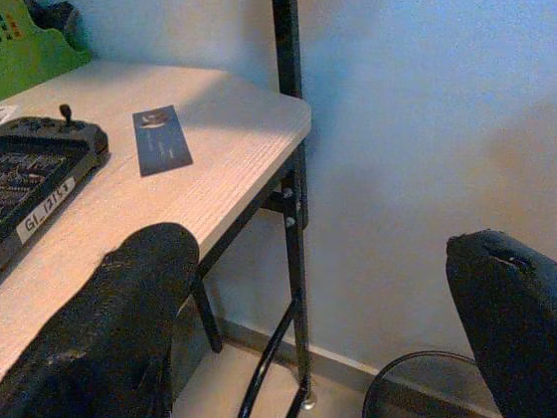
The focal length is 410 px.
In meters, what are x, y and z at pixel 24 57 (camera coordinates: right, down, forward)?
(-0.315, -0.188, 0.508)

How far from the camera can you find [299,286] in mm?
647

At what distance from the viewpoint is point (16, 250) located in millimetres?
262

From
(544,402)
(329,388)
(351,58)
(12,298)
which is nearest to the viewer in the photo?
(544,402)

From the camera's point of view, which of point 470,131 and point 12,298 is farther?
point 470,131

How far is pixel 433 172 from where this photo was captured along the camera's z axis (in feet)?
1.626

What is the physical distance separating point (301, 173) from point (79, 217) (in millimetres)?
287

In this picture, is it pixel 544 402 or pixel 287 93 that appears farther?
pixel 287 93

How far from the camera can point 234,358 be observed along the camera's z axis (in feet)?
3.151

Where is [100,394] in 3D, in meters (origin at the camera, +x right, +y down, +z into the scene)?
(-0.027, 0.028, 0.060)

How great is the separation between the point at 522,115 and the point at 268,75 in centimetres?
28.4

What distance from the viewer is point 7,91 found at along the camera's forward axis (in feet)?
1.646

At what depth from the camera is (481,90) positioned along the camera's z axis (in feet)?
1.356

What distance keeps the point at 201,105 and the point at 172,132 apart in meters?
0.059

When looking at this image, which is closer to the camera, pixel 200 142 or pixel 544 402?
pixel 544 402

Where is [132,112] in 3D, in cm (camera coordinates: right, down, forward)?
(-15.5, -10.2, 43.5)

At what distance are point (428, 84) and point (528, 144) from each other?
0.410 feet

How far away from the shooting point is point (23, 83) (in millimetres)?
515

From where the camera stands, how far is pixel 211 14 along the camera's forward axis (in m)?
0.482

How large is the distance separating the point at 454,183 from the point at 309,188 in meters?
0.198

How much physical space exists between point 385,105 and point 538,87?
0.498 ft

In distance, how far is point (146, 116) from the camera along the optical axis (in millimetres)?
424

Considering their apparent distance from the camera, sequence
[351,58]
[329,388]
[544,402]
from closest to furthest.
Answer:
[544,402] → [351,58] → [329,388]
